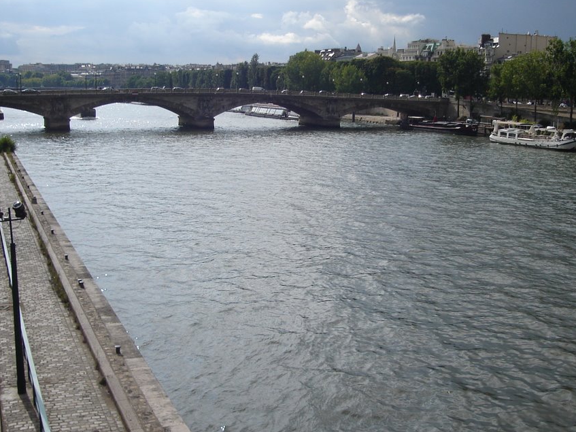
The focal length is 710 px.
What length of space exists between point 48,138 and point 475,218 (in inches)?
1894

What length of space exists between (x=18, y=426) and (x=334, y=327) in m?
8.83

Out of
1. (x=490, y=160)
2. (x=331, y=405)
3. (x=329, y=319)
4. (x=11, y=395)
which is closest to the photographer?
(x=11, y=395)

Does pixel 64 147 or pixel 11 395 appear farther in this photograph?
pixel 64 147

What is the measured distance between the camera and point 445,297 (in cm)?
2030

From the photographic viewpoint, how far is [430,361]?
635 inches

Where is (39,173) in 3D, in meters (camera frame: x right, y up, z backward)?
(-14.88, 2.53, -43.26)

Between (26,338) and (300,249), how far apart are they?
13444mm

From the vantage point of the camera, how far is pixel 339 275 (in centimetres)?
2239

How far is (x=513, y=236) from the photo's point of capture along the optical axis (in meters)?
27.6

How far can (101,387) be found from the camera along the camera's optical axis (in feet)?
40.8

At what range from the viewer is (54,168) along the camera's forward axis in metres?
45.9

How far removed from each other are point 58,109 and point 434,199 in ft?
170

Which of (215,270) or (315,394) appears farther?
(215,270)

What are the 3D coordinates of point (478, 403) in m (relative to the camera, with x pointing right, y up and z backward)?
(3.84, -3.77, -14.33)

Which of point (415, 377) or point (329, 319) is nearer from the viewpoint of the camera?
point (415, 377)

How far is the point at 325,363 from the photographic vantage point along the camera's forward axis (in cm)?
1602

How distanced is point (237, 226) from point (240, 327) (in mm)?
11387

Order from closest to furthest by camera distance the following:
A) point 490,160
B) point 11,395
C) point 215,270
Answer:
point 11,395 → point 215,270 → point 490,160

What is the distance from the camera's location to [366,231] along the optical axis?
28319 mm

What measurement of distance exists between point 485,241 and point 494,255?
1985mm

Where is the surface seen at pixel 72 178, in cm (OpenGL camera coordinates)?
(-1242, 216, -4153)

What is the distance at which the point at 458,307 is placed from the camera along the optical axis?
19451mm
